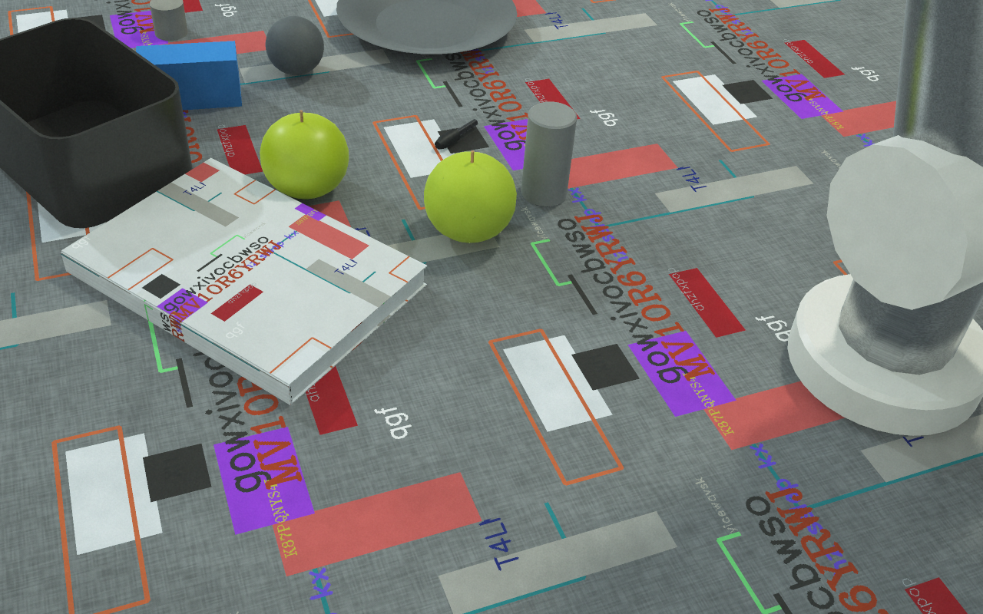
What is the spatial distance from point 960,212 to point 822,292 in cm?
18.9

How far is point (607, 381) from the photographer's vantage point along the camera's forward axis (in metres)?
0.758

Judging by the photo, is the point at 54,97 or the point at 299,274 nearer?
the point at 299,274

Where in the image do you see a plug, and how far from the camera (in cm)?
(454,135), 96.1 cm

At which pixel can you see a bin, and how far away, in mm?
[77,97], 974 mm

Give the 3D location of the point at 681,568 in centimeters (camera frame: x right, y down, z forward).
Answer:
(11.7, 16.1, 64.5)

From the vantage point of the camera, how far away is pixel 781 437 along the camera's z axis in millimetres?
728

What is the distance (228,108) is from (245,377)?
1.163 ft

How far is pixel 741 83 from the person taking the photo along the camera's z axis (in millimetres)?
1079

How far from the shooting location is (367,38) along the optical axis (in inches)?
41.94

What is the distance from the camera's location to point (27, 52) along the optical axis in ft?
3.005

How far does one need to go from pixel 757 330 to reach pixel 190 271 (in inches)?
17.14

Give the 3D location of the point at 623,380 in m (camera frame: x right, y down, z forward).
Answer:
(0.096, 0.053, 0.760)

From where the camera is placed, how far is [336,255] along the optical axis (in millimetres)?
812

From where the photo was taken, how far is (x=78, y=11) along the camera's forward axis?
3.644ft

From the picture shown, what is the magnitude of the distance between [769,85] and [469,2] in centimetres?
34.0

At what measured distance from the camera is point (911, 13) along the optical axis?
2.039ft

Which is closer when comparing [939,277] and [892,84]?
[939,277]

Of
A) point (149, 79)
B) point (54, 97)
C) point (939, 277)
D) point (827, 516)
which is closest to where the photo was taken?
point (939, 277)
